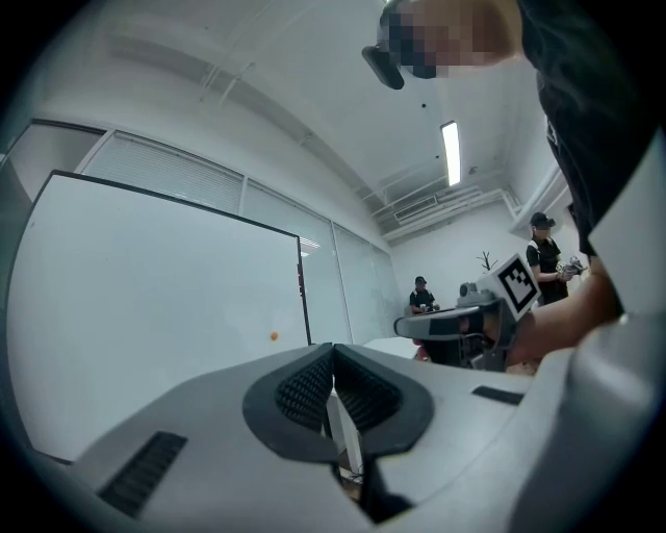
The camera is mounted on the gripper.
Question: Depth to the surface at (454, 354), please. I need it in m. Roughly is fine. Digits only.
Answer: 0.16

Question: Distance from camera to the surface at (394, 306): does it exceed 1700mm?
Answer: yes

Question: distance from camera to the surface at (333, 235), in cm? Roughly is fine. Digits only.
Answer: 190

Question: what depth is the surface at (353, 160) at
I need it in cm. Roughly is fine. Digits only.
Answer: 217

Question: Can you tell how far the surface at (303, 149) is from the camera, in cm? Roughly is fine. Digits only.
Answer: 197

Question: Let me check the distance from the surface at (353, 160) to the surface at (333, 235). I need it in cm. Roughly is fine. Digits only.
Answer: 134

